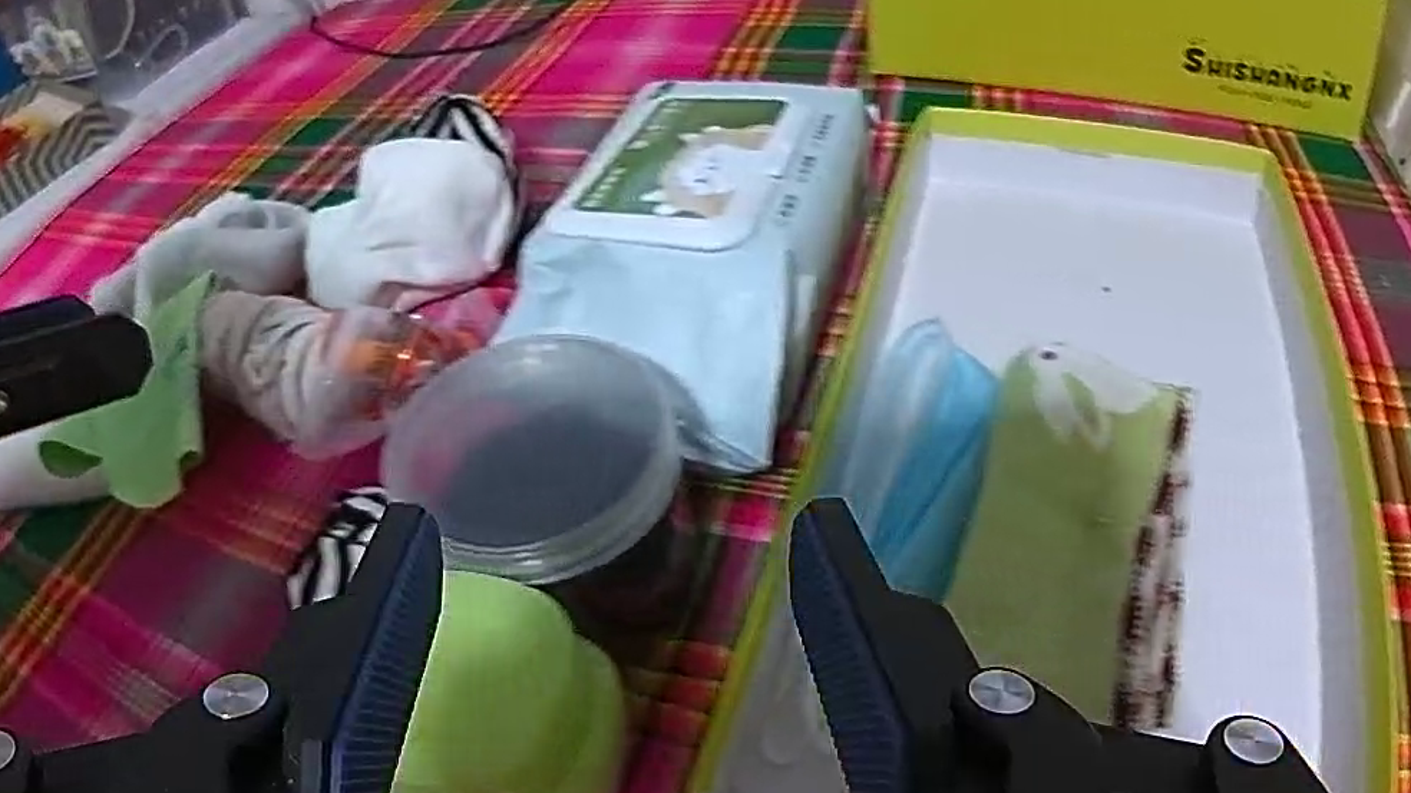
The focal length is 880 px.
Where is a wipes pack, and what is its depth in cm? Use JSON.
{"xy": [694, 243], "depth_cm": 23.8}
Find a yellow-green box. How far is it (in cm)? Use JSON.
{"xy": [1109, 9], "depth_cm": 35.2}
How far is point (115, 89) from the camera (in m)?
0.679
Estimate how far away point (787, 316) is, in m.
0.231
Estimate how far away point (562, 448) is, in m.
0.200
